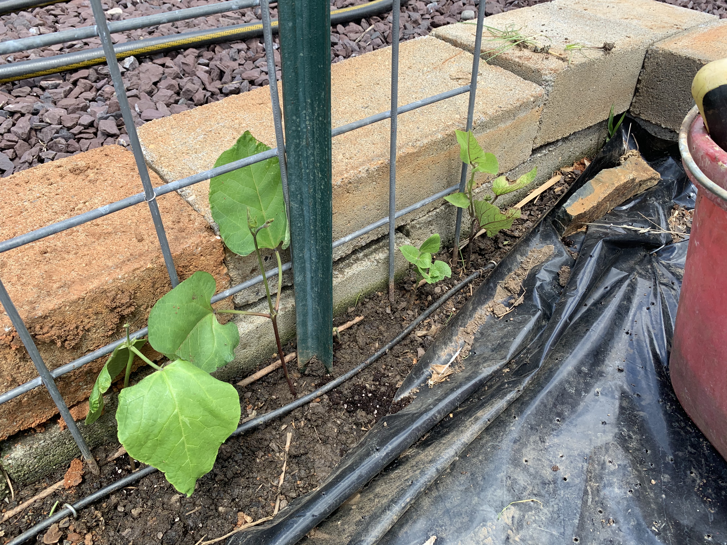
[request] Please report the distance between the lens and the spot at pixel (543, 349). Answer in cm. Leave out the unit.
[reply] 70.3
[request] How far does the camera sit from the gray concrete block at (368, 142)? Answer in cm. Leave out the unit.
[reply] 74.5
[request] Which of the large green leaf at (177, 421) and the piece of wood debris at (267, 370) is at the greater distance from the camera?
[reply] piece of wood debris
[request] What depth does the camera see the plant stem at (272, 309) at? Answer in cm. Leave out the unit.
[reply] 64.8
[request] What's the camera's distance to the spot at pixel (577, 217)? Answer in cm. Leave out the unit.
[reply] 84.7
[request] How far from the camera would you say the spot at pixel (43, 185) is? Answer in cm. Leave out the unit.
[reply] 66.9
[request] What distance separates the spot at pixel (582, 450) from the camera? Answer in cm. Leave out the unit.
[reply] 63.0
